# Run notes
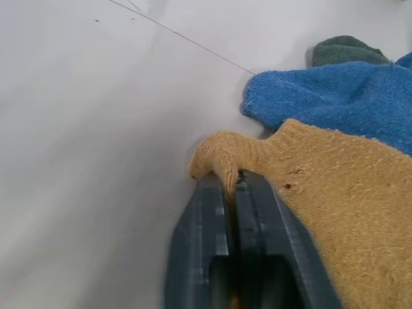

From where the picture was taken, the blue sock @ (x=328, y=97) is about 13 cm away.
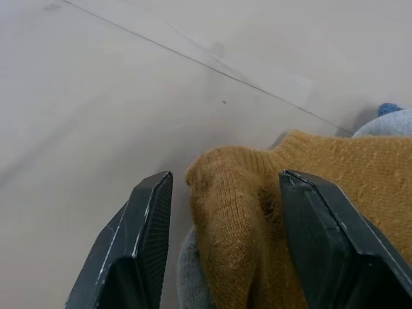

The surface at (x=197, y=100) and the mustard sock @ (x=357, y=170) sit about 9 cm from each other.
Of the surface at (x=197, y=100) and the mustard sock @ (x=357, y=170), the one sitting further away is the surface at (x=197, y=100).
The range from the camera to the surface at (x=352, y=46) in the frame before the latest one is 19 cm.
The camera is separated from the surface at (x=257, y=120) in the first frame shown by 14 cm.
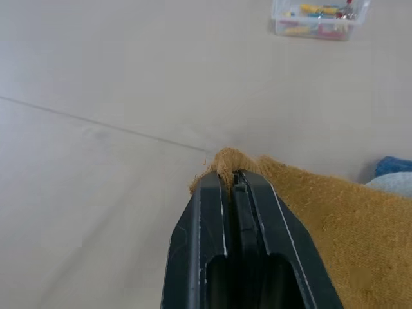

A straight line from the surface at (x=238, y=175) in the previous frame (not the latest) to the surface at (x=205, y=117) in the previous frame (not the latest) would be 5 cm long.
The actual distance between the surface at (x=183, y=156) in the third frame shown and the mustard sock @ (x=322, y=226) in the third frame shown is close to 12 cm.
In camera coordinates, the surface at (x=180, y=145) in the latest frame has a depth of 21 cm.
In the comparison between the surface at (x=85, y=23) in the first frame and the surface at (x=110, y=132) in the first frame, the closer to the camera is the surface at (x=110, y=132) in the first frame.
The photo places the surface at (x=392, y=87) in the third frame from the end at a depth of 12 cm.
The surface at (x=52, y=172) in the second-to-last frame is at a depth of 11 cm.
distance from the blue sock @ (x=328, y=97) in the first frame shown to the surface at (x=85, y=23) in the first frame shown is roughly 14 cm
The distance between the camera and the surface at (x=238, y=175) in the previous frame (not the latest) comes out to 10 cm.
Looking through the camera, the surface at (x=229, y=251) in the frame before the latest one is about 7 cm away.
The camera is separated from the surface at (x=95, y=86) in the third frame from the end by 13 cm.
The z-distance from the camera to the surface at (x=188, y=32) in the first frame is 17 cm.
